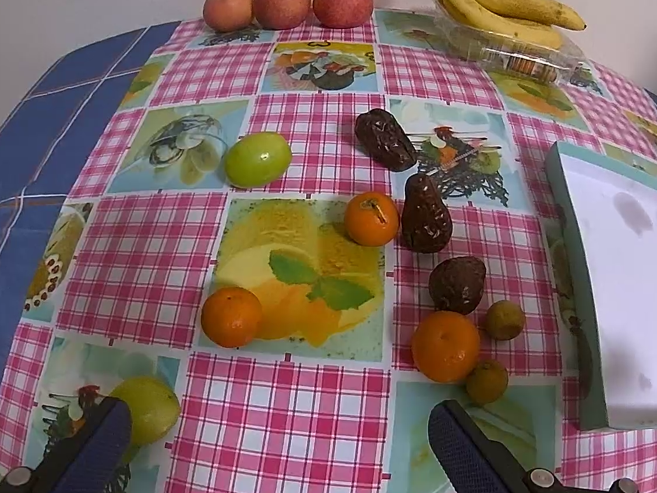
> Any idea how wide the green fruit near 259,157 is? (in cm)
4.8 centimeters.
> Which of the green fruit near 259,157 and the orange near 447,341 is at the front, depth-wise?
The orange.
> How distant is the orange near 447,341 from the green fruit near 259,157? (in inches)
6.6 inches.
